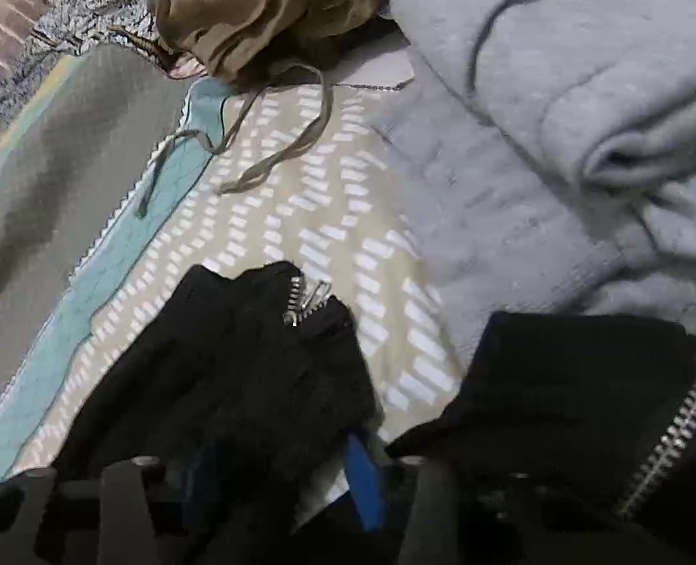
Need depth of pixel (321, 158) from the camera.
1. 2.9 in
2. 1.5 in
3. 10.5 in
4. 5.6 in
3
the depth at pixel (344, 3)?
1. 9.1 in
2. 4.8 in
1
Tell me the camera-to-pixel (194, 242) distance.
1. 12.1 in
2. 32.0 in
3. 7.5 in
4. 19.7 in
1
